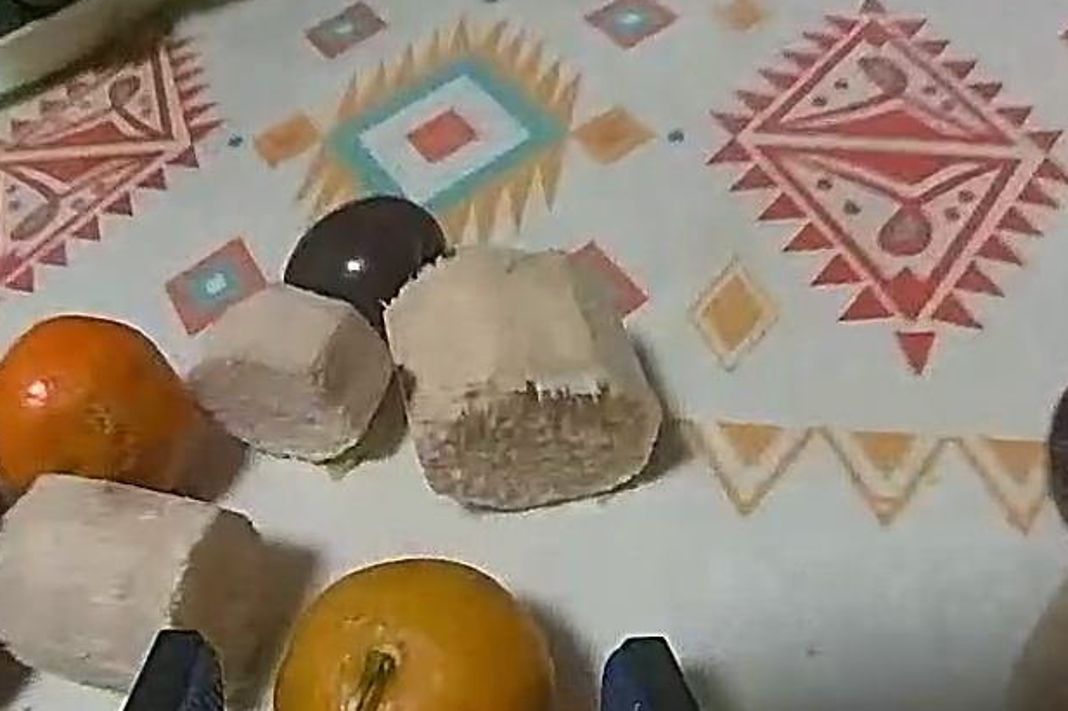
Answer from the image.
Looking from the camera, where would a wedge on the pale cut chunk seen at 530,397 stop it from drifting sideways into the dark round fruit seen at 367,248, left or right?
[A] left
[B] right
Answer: [A]
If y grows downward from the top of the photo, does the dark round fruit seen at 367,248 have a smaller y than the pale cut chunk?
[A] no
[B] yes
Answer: [B]
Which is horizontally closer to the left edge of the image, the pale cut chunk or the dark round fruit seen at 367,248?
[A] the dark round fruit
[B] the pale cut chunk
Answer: [A]
